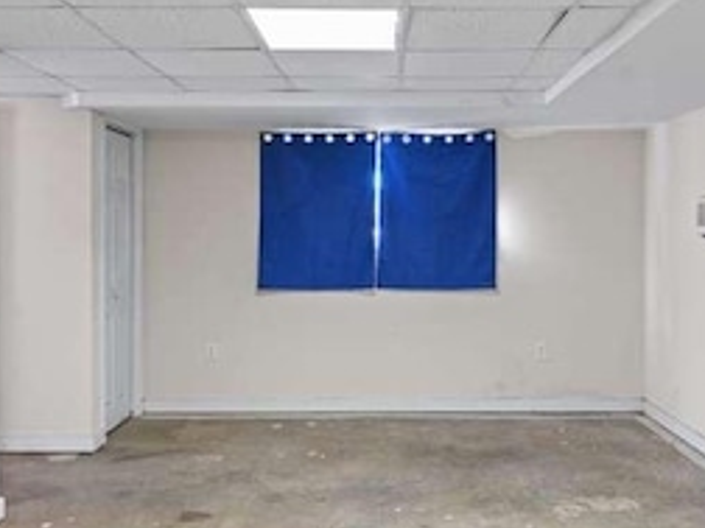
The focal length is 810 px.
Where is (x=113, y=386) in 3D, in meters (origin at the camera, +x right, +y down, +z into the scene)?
(-1.70, 0.88, 5.92)

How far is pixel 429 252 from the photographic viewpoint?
635 centimetres

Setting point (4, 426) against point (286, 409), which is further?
point (286, 409)

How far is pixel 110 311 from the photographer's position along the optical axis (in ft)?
19.0

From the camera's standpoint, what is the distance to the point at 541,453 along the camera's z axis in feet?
17.0

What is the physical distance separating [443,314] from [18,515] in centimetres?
337

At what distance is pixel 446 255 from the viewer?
6339 mm

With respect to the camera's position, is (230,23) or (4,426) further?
(4,426)

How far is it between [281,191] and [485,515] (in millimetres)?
3178

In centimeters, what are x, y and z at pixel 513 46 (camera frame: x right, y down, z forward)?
(74, -100, 365)

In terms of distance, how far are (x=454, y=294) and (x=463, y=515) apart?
2.54m

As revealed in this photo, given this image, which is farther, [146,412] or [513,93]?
[146,412]

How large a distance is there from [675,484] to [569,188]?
257cm

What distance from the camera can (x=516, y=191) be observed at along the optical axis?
6.33 metres

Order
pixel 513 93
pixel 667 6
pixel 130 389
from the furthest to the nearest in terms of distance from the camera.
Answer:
pixel 130 389, pixel 513 93, pixel 667 6

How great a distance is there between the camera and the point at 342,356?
6399 mm

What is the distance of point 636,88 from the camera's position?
430 cm

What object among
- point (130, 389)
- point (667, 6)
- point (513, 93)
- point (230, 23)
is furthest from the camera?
point (130, 389)

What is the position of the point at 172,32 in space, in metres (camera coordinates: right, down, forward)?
(-0.76, -0.99, 3.48)

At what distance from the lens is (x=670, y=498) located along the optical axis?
14.0ft

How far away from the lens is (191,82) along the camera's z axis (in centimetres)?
459

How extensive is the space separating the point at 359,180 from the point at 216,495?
9.22ft

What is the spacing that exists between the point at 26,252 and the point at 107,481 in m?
1.60
